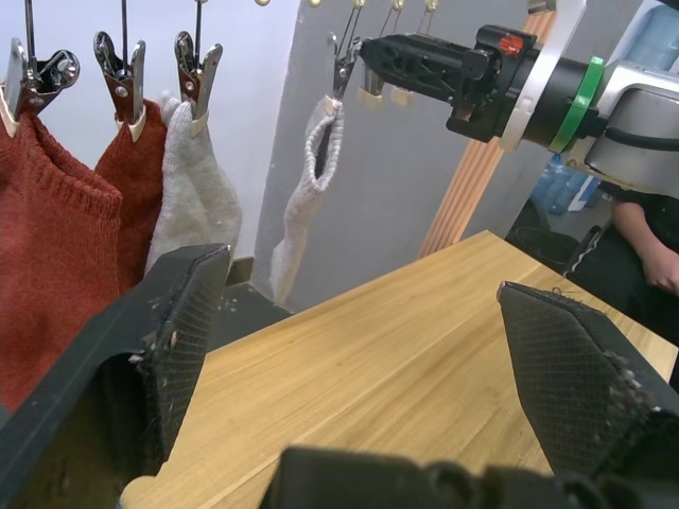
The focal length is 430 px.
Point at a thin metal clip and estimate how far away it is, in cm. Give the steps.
Position in the image: (196, 76)
Opposite edges: (177, 63), (220, 57)
Span in pixels = sqrt((220 - 177)**2 + (63 - 57)**2) = 43 px
True span ~ 2.3 cm
Distance = focal length * true span / span in pixels = 430 * 2.3 / 43 = 23.0 cm
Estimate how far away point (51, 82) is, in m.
0.188
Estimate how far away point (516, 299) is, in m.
0.102
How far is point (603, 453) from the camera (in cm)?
6.8
